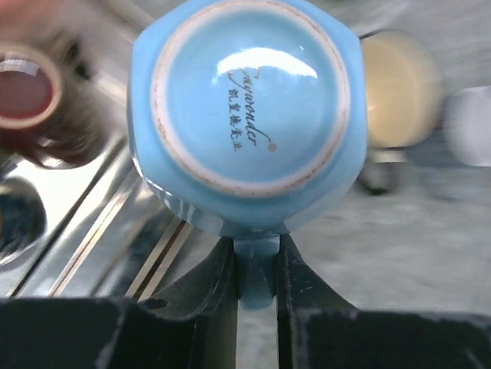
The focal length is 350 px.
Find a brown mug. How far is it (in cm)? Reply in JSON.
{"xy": [44, 119], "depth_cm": 17.8}
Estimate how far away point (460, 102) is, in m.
0.287
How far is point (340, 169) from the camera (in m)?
0.088
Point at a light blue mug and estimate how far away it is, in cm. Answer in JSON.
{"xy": [247, 105], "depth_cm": 8.4}
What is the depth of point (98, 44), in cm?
26.7
